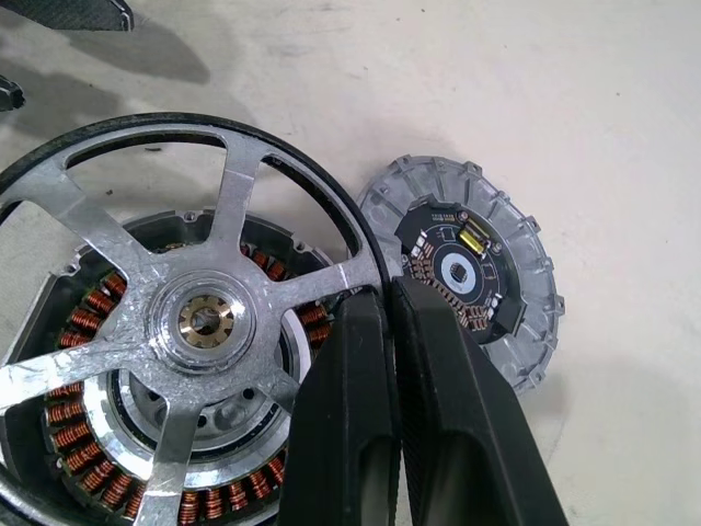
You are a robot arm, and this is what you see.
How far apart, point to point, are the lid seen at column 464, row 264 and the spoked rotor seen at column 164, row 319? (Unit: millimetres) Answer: 106 mm
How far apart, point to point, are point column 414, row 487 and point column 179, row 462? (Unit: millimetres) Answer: 48 mm
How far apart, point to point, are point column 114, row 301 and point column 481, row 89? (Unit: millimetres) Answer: 189 mm
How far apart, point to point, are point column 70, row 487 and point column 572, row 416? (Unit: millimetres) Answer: 162 mm
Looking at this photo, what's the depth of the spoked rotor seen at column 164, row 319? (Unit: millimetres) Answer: 87 mm
